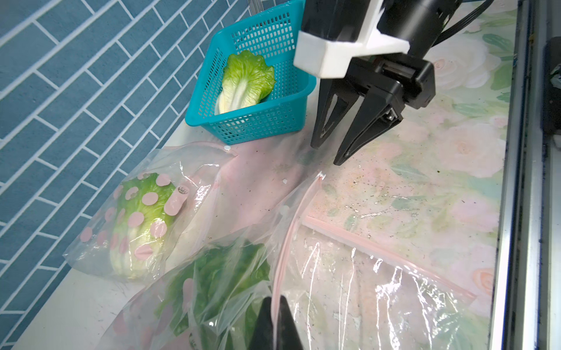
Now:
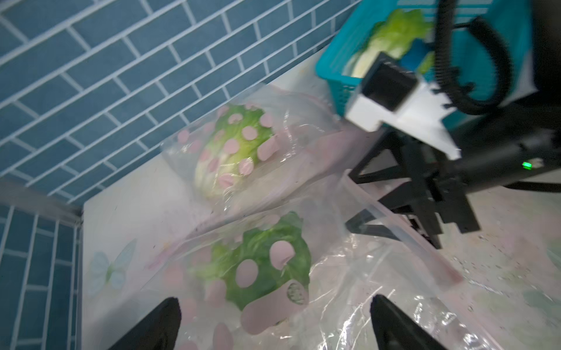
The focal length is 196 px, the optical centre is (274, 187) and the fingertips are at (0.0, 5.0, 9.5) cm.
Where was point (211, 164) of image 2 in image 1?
[122, 245]
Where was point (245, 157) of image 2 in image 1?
[154, 221]
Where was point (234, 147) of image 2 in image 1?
[139, 218]
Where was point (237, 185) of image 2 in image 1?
[157, 249]
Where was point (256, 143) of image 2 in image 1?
[161, 204]
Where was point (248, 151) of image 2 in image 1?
[156, 214]
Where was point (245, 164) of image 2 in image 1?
[156, 227]
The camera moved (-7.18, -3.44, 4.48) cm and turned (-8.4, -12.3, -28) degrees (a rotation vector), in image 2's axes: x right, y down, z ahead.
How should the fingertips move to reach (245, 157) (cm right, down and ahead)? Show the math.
In image 1: (154, 221)
Lens distortion: small
With the camera's turn undone = (154, 221) rotated by (8.4, 12.3, 28) degrees = (209, 146)
Disparity in x = 209 - 245 = -36 px
Pixels from centre = 209 - 274 = -65 px
Depth = (focal length * move right - pixels from centre * move ahead) / disparity = (196 * (-7.18) - (-65) * 4.48) / (-36) = (-1407.28 - (-291.2)) / (-36) = -1116.08 / (-36) = 31.0 cm
Right of the camera: about -4.5 cm
Down from the camera: about -4.4 cm
Offset = (right, down, depth) - fingertips = (-4.5, -4.4, 31.0) - (0.0, 5.0, 9.5) = (-4.5, -9.4, 21.5) cm
Between the fingers? no
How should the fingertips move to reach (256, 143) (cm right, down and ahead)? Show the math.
In image 1: (161, 204)
Lens distortion: small
With the camera's turn undone = (161, 204) rotated by (8.4, 12.3, 28) degrees = (220, 135)
Disparity in x = 220 - 256 = -36 px
Pixels from centre = 220 - 274 = -54 px
Depth = (focal length * move right - pixels from centre * move ahead) / disparity = (196 * (-7.18) - (-54) * 4.48) / (-36) = (-1407.28 - (-241.92)) / (-36) = -1165.36 / (-36) = 32.4 cm
Right of the camera: about -3.0 cm
Down from the camera: about -6.7 cm
Offset = (right, down, depth) - fingertips = (-3.0, -6.7, 32.4) - (0.0, 5.0, 9.5) = (-3.0, -11.7, 22.9) cm
Between the fingers? no
